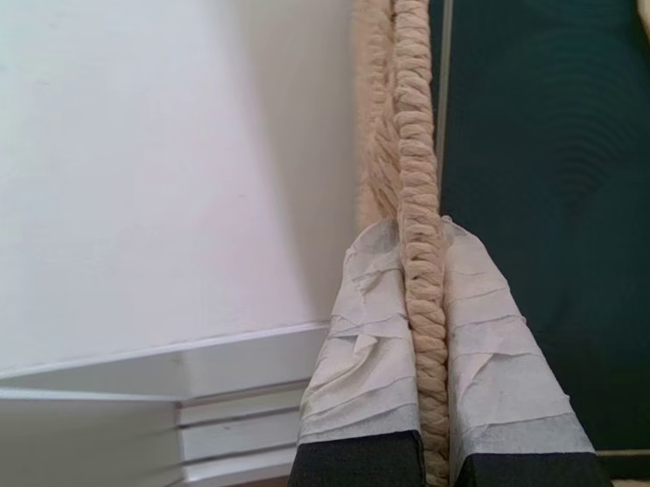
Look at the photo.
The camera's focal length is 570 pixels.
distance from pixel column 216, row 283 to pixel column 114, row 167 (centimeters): 7.1
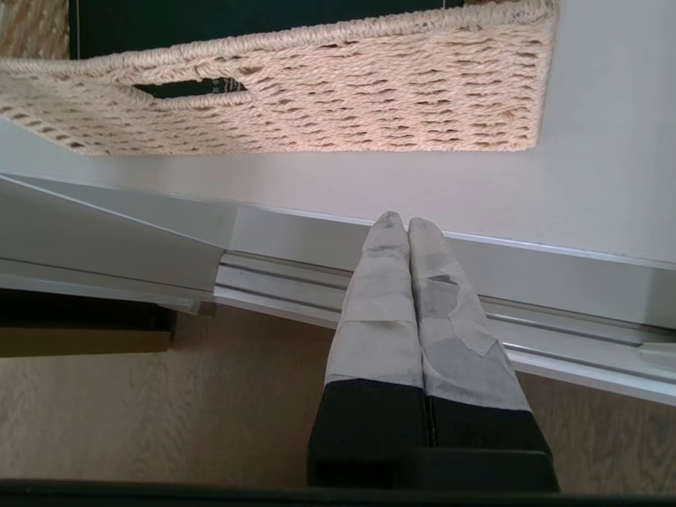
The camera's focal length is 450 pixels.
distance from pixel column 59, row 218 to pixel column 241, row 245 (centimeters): 34.6
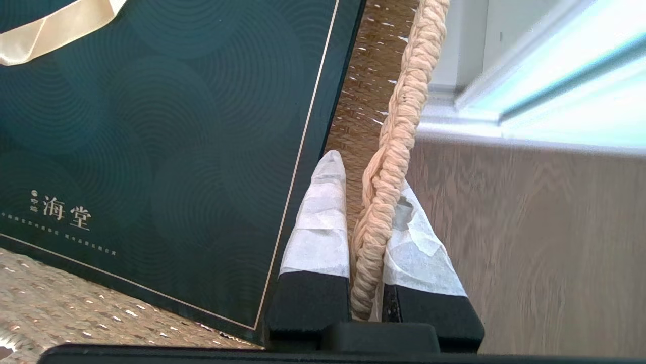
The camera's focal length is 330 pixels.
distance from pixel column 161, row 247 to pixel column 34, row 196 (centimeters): 10.1
